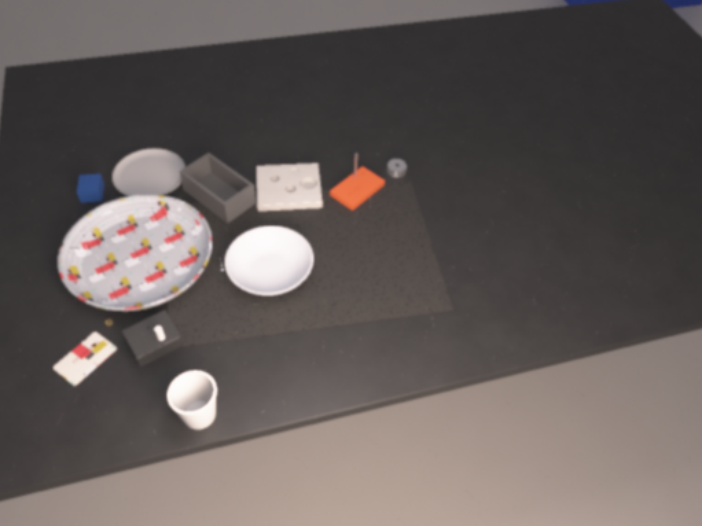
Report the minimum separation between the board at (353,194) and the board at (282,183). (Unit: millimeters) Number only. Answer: 20
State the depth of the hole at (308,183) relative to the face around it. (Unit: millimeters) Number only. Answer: 13
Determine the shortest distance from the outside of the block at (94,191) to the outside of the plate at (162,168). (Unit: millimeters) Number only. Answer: 19
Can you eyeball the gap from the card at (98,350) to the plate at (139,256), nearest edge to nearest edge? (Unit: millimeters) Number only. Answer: 41
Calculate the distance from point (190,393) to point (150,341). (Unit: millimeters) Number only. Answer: 120
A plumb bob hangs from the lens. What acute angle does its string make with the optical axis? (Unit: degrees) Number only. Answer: 38
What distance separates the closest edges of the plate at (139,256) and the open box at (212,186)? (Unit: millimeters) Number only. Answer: 33
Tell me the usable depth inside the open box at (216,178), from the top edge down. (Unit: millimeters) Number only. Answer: 46
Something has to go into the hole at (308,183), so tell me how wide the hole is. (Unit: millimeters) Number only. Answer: 35
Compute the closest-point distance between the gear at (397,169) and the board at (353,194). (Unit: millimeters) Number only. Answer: 32
